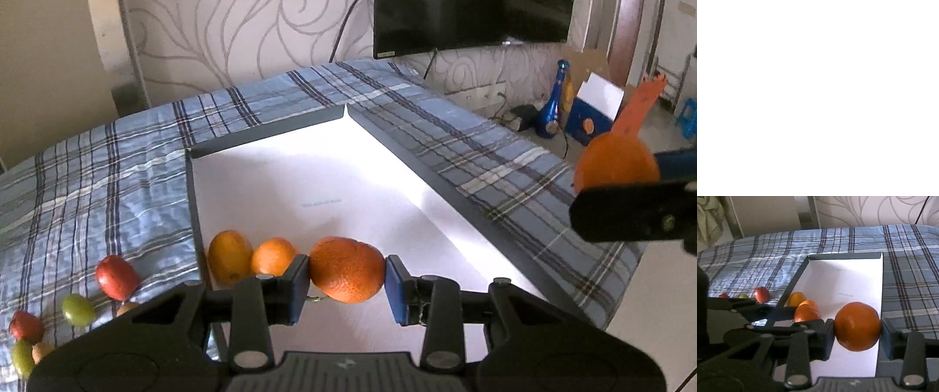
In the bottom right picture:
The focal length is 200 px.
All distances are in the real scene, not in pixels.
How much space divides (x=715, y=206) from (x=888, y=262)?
0.680 meters

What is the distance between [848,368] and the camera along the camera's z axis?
0.841 feet

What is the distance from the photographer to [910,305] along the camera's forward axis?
0.316m

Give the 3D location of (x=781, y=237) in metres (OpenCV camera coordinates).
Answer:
(-0.122, -0.177, 0.613)

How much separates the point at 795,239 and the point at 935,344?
1.850 feet

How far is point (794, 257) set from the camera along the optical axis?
54.0 cm

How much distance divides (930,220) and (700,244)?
937 millimetres

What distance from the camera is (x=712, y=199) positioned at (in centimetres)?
63.6

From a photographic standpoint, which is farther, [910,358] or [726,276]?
[726,276]

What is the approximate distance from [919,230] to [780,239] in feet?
1.403

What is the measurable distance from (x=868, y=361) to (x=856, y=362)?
0.64 inches

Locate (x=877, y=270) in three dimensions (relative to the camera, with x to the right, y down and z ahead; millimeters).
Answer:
(122, -47, 392)

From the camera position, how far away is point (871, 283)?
1.237 feet

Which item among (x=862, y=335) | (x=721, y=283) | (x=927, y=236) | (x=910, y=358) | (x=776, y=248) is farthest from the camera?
(x=776, y=248)

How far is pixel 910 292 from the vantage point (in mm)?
341

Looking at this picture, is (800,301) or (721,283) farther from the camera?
(721,283)

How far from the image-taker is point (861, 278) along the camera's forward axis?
15.66 inches

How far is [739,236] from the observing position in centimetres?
79.4

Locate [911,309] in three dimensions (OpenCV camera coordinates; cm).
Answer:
(15.6, 2.9, 30.8)

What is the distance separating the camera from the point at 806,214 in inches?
26.14

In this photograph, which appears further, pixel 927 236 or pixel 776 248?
pixel 776 248

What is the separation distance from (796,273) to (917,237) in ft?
1.098

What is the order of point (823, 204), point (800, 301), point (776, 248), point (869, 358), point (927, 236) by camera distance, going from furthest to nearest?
point (823, 204) > point (776, 248) > point (927, 236) > point (800, 301) > point (869, 358)
